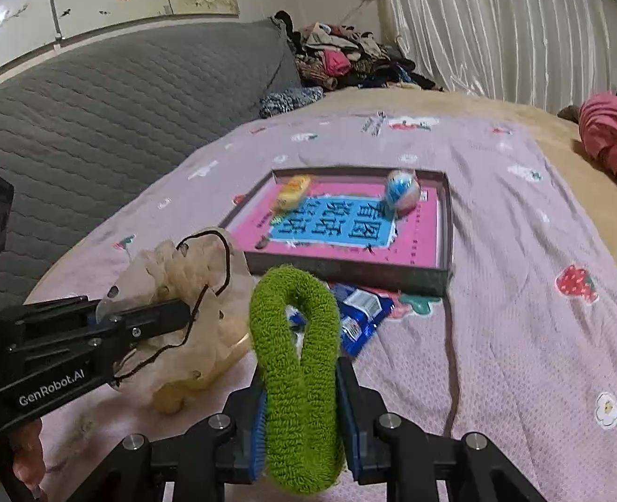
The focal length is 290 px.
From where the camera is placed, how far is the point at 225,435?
0.211 feet

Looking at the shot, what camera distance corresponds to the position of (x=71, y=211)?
55.5cm

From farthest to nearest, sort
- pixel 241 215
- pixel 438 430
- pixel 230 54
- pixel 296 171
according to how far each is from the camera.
pixel 230 54 → pixel 296 171 → pixel 241 215 → pixel 438 430

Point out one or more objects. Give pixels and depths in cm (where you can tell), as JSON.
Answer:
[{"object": "grey headboard", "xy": [89, 119], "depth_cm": 57.4}, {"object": "green fuzzy hair tie", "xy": [297, 367]}, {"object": "blue wrapper", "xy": [355, 320], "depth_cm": 22.8}]

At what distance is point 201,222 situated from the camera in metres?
0.475

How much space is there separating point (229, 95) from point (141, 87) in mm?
432

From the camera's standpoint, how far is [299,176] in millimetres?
474

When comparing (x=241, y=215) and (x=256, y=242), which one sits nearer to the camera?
(x=256, y=242)

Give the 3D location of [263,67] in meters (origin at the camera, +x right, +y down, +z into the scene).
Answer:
(-0.226, -0.965, 1.263)

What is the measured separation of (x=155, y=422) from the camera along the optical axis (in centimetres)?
19.5

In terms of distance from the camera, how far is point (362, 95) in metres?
1.262

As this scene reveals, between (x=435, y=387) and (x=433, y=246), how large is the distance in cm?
18.0

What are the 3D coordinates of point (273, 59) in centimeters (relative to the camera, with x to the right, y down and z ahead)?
(-18.5, -107.5, 133.2)

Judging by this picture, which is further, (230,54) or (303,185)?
(230,54)

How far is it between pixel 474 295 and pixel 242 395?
24.8 cm

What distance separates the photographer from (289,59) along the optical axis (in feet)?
4.853

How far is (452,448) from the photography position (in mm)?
58

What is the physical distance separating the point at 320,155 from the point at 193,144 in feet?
1.936
